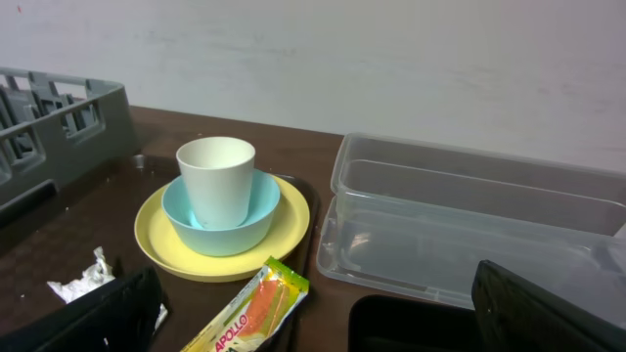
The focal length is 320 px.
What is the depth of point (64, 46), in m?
0.623
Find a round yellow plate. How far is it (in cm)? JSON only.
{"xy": [197, 267], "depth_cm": 30.2}
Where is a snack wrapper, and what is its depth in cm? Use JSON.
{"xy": [246, 323], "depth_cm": 24.5}
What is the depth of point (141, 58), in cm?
60.6
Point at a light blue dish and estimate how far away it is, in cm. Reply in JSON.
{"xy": [211, 242], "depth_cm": 29.8}
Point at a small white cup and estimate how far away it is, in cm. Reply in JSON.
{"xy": [216, 157], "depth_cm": 34.5}
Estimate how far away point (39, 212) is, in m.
0.345
